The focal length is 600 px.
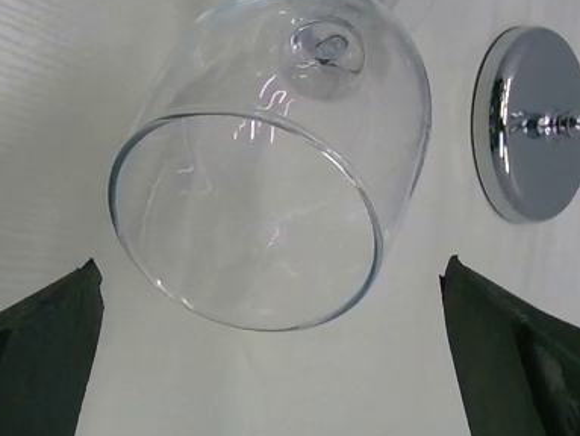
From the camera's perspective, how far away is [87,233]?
0.23 metres

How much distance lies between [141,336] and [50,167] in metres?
0.08

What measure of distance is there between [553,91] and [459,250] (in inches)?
5.72

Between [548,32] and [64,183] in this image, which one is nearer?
[64,183]

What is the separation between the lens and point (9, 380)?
103mm

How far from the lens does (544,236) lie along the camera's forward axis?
47.8 cm

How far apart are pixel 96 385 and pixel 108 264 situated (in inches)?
1.88

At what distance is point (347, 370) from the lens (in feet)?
1.09

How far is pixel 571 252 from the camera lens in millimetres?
514

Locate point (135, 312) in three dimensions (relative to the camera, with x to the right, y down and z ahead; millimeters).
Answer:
(-63, 39, 245)

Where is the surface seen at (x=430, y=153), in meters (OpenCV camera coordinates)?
(0.088, -0.040, 0.371)

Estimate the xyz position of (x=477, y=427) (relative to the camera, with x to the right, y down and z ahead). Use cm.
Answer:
(3.9, 4.4, 12.4)

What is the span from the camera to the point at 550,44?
1.423ft

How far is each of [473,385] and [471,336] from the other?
0.01 m

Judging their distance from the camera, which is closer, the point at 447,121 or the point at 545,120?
the point at 447,121

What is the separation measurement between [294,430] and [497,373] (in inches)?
8.51

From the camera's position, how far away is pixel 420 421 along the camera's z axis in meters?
0.38

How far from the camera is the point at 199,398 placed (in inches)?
10.56

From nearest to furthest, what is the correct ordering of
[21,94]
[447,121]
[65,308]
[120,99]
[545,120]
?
1. [65,308]
2. [21,94]
3. [120,99]
4. [447,121]
5. [545,120]

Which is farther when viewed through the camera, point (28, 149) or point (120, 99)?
point (120, 99)

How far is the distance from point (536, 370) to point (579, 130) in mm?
399

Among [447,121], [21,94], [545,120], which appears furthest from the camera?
[545,120]

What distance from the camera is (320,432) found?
1.052 ft
